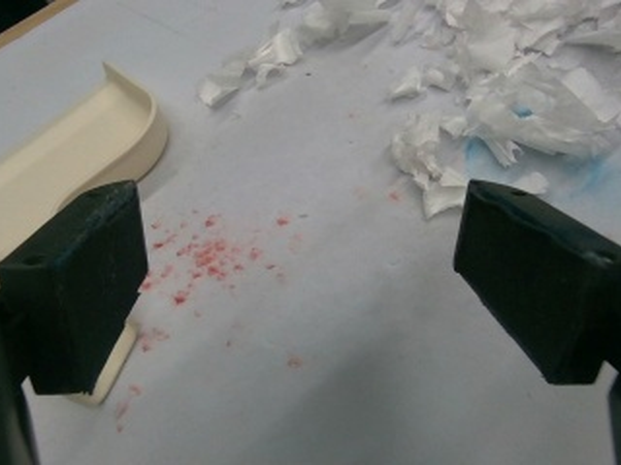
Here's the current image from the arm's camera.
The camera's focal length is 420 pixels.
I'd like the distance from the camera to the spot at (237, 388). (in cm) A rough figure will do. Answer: The depth is 14 centimeters.
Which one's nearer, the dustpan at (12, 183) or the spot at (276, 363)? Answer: The spot at (276, 363) is closer to the camera.
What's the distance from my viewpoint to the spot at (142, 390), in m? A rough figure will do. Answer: Approximately 0.14 meters.
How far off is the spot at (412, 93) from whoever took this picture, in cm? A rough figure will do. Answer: It's roughly 20 centimeters from the lens.
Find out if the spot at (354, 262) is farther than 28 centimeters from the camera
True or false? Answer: False
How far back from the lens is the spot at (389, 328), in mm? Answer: The depth is 138 millimeters.
